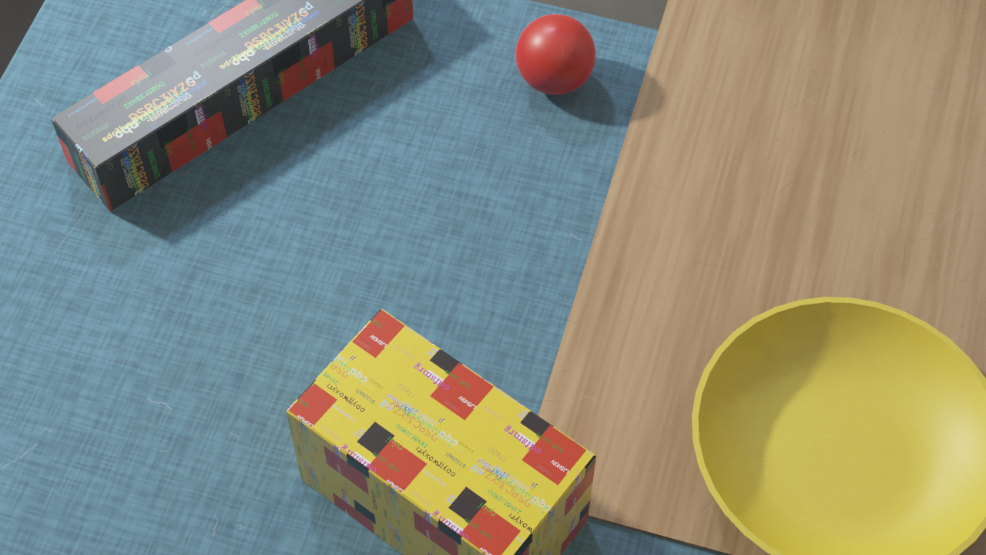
From the bowl @ (x=844, y=432) to the ball @ (x=555, y=54) it is 9.8 inches.
The box @ (x=437, y=452) sits 28.3 inches from the camera.
The depth of point (x=528, y=333) is 32.8 inches.
The range from the camera to point (x=339, y=504) is 30.7 inches.
